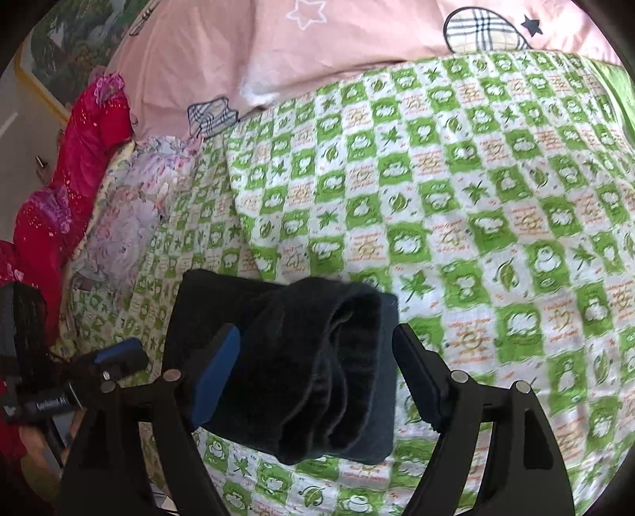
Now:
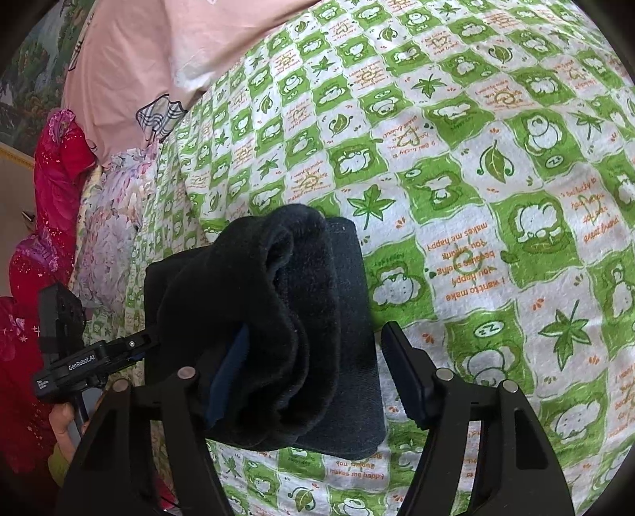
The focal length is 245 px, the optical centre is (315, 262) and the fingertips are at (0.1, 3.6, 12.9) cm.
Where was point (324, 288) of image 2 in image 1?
[370, 347]
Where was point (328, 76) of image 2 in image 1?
[394, 148]
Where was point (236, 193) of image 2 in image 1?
[293, 233]
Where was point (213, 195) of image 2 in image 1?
[264, 222]
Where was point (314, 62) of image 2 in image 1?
[384, 129]
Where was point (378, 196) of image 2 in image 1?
[422, 281]
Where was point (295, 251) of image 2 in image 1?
[353, 314]
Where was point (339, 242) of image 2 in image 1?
[387, 312]
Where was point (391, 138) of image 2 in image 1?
[438, 232]
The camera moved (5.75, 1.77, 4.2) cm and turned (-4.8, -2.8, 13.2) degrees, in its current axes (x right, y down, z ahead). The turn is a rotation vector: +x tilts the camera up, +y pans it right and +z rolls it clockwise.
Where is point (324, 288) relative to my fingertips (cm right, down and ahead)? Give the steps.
In image 1: (370, 347)
Lens distortion: too large to triangulate
Depth ≈ 11.0 cm
Right of the camera = (x − centre x) × depth / focal length = (324 − 315) × 11.0 / 245 = 0.4 cm
Down from the camera = (y − centre y) × depth / focal length = (288 − 262) × 11.0 / 245 = 1.2 cm
From the fingertips = (right, down, depth) − fingertips = (0.4, 1.2, 11.0) − (0.1, 3.6, 12.9) = (0.3, -2.4, -1.9) cm
Is that point where the fingertips would close? no
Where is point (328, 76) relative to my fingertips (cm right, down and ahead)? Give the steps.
In image 1: (394, 148)
Lens distortion: too large to triangulate
Depth ≈ 19.8 cm
Right of the camera ≈ 1.3 cm
Down from the camera ≈ -19.1 cm
From the fingertips = (right, down, depth) − fingertips = (1.3, -19.1, 19.8) − (0.1, 3.6, 12.9) = (1.2, -22.7, 6.9) cm
Is that point where the fingertips would close? no
